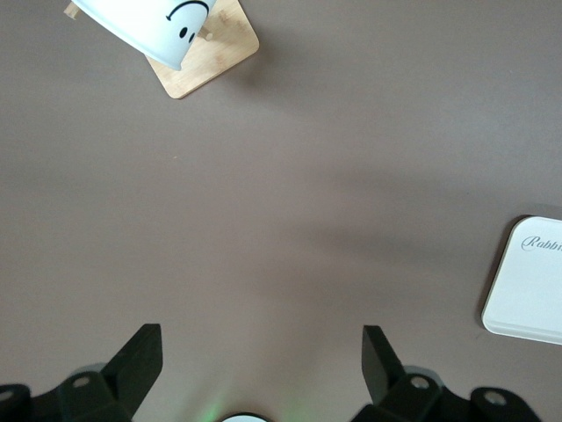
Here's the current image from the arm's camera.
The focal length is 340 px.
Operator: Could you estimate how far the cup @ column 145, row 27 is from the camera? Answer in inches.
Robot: 9.9 in
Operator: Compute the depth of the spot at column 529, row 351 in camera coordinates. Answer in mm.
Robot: 624 mm
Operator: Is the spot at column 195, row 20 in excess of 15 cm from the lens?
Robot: yes
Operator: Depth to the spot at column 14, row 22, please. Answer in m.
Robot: 0.516 m
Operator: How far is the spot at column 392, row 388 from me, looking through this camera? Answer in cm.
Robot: 11.1 cm
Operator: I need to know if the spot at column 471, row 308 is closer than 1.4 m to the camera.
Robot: yes
